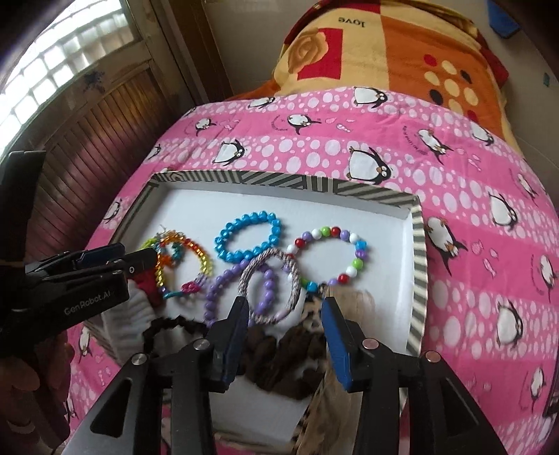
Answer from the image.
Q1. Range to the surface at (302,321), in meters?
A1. 0.154 meters

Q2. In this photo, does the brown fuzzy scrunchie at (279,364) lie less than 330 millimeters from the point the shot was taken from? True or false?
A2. true

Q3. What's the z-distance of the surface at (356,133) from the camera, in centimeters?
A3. 23.8 centimeters

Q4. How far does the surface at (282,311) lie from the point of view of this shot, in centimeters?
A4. 15.8 centimeters

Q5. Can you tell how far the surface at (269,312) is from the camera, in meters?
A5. 0.172 meters

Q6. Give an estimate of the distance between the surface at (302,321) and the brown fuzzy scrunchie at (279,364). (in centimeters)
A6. 3.6 centimeters

